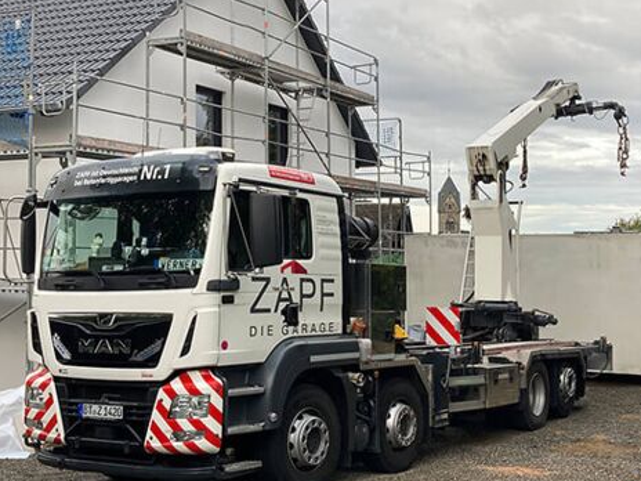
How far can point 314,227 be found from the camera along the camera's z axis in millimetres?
9336

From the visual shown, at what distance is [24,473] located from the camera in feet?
34.3

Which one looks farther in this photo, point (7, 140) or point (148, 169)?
point (7, 140)

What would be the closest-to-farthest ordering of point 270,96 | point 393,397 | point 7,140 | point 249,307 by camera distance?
point 249,307, point 393,397, point 7,140, point 270,96

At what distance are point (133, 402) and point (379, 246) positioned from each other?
35.9ft

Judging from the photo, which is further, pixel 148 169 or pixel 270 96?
pixel 270 96

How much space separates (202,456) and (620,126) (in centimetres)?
989

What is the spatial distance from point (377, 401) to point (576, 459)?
2467 mm

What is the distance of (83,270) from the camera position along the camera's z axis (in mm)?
8690

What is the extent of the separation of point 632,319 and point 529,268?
2.07 m

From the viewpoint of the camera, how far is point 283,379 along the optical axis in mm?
8565

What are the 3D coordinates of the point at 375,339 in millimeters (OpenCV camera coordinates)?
(553, 1000, 9968)

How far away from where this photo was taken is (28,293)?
1253 centimetres

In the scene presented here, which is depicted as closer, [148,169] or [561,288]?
[148,169]

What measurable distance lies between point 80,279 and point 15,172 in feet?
20.6

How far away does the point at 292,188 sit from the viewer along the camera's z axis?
358 inches

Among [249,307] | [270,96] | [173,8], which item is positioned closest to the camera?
[249,307]

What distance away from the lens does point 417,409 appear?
411 inches

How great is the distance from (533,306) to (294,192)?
399 inches

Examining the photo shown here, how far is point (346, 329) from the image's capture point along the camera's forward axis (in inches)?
383

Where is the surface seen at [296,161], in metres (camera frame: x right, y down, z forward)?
(-0.47, -1.54, 19.04)

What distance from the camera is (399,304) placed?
10391 millimetres

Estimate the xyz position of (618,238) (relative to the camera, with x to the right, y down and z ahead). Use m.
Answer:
(5.36, -0.04, 17.54)
